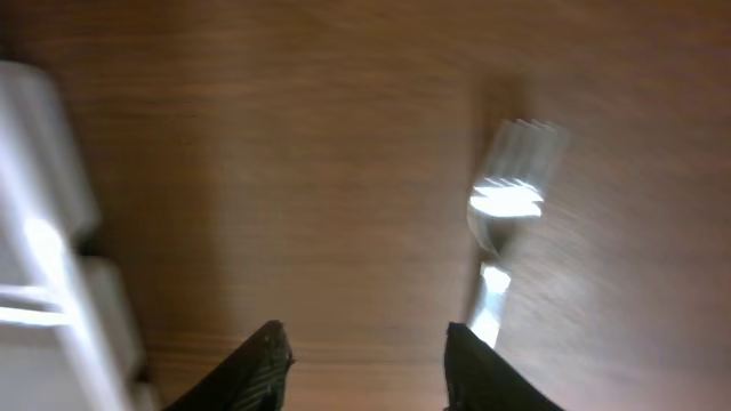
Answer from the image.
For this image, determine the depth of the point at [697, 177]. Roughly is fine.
From where the picture was taken, the point at [697, 177] is about 162 mm away.
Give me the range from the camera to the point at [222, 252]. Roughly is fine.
Measured from the camera, the point at [222, 252] is 205 mm away.
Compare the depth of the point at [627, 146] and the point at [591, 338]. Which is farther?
For the point at [627, 146] versus the point at [591, 338], the deeper object is the point at [591, 338].
